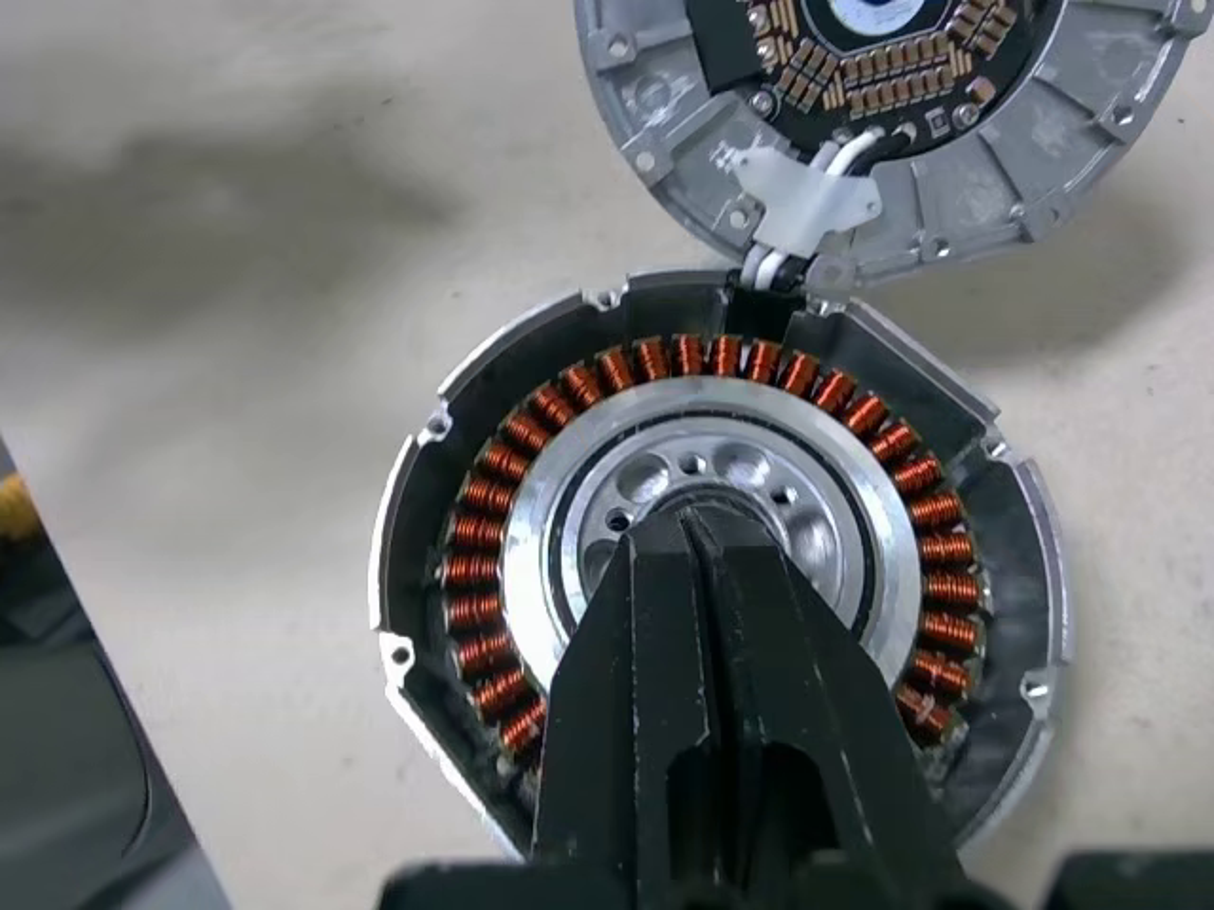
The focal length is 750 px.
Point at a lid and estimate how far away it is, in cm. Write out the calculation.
Location: (996, 105)
Opposite edges: (617, 144), (1129, 144)
Size in the image = 1129 - 617 = 512 px
Real size: about 7.9 cm
Distance = focal length * real size / size in the image = 750 * 7.9 / 512 = 11.6 cm
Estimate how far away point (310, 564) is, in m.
0.14
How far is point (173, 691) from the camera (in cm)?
13.6
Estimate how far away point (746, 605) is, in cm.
7.4
